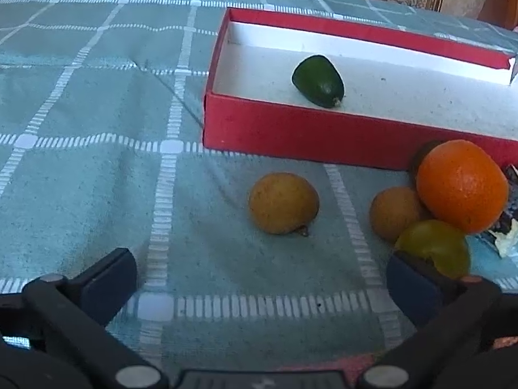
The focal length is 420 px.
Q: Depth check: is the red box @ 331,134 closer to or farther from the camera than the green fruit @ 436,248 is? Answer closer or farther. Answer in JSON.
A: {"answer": "farther"}
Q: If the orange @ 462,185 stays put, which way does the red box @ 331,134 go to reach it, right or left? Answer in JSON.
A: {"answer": "right"}
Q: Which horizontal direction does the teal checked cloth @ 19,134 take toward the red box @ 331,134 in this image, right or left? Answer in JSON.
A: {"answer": "right"}
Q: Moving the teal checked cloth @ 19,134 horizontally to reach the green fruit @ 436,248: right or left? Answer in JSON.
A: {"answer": "right"}
